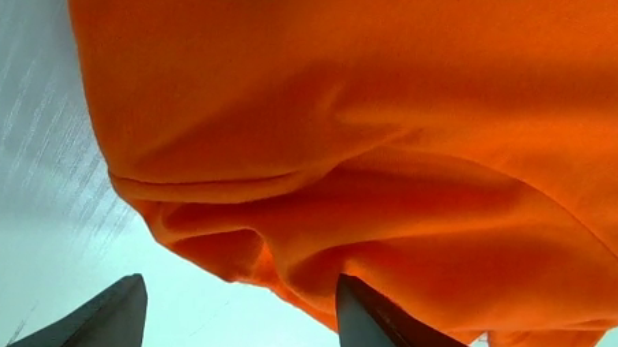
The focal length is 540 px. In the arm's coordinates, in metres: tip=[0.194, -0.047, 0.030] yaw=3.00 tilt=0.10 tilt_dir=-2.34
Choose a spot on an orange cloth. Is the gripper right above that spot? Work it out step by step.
Orange cloth: at (404, 86)
Spot straight below the gripper: (238, 266)
Offset right in the picture ≈ 0.039 m
Offset up in the picture ≈ 0.051 m
Picture right, in the arm's axes = (cos(yaw), sin(yaw)) = (cos(3.00), sin(3.00)) = (-0.990, 0.141)
Picture up, in the arm's axes = (-sin(yaw), cos(yaw)) = (-0.141, -0.990)
Move = offset right × picture right + offset up × picture up = 0.039 × (-0.990, 0.141) + 0.051 × (-0.141, -0.990) = (-0.046, -0.045) m
New position = tip + move = (0.194, -0.047) + (-0.046, -0.045) = (0.148, -0.092) m
Distance to move = √((-0.046)² + (-0.045)²) = 0.064 m
Lined up (within 0.02 m)? 0.064 ≥ 0.02, so no
